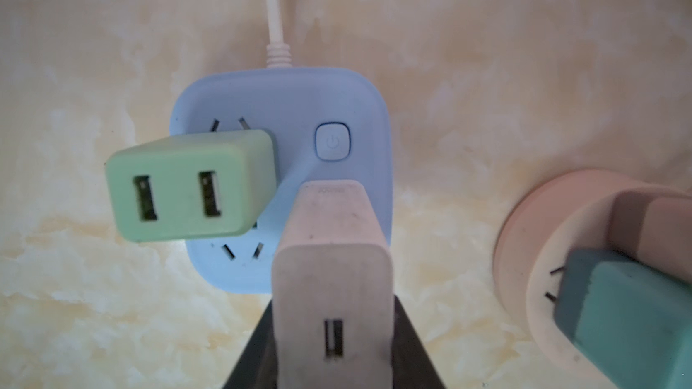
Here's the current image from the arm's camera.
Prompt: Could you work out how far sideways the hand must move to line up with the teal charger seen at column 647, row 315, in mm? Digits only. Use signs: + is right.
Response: 114

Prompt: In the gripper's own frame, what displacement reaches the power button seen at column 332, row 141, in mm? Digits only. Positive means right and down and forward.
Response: [2, -39, 48]

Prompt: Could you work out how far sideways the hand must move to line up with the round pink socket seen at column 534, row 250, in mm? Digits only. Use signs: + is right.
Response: 101

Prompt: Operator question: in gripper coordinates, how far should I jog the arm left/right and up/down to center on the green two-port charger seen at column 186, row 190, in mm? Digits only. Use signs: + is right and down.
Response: [-40, -44]

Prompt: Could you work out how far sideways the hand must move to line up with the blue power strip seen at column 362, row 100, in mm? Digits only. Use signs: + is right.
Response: 14

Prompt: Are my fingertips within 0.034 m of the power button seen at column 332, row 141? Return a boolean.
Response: false

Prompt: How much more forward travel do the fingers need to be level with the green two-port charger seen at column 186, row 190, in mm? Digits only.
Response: 5

